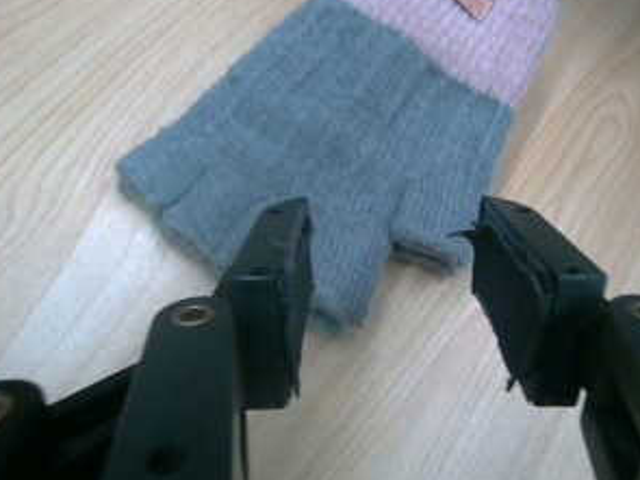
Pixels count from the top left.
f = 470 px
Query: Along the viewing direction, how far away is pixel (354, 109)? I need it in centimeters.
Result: 16.6
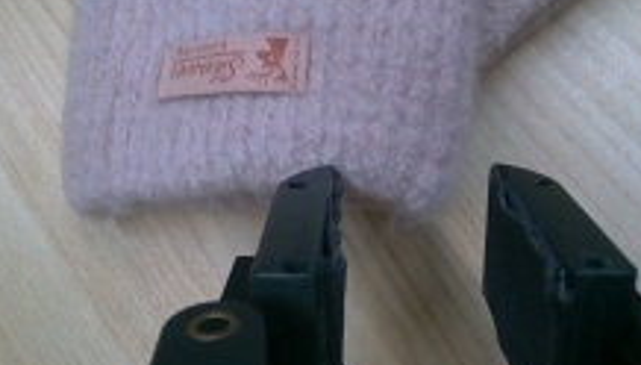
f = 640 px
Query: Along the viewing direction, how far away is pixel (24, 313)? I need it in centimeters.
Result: 13.4
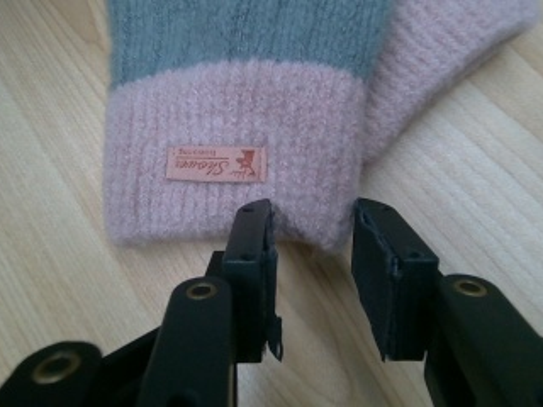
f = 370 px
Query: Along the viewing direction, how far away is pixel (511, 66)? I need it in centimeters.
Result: 12.2
